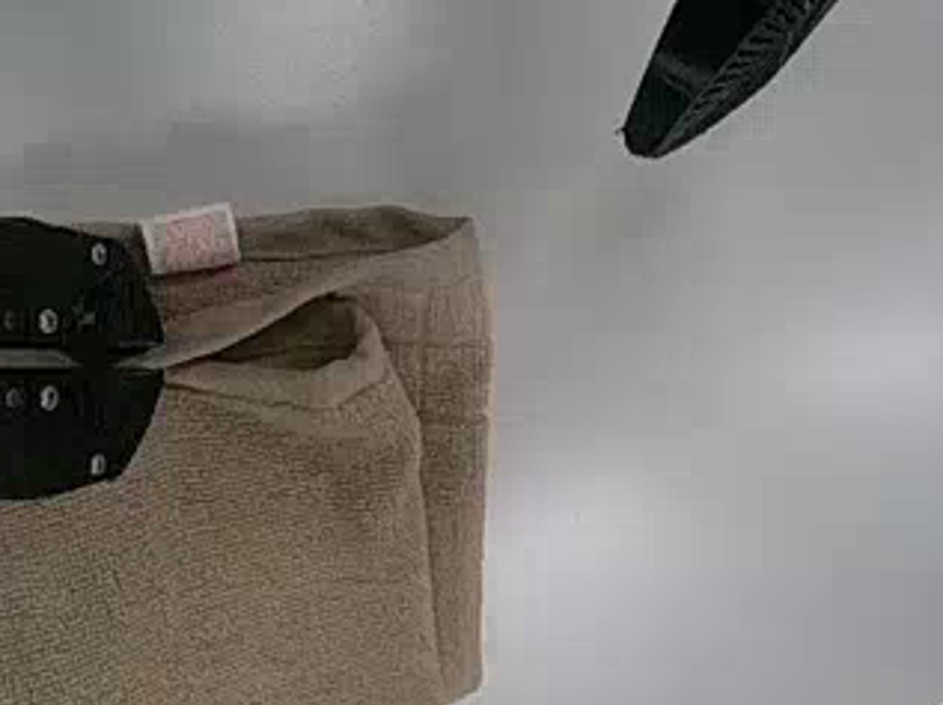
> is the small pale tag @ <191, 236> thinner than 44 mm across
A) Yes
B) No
A)
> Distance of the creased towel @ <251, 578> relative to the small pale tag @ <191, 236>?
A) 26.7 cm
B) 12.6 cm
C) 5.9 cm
B)
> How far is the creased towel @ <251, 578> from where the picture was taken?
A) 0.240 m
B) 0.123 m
A)
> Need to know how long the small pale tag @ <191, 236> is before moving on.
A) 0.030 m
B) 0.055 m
A)
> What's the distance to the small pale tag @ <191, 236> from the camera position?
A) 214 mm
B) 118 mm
A)
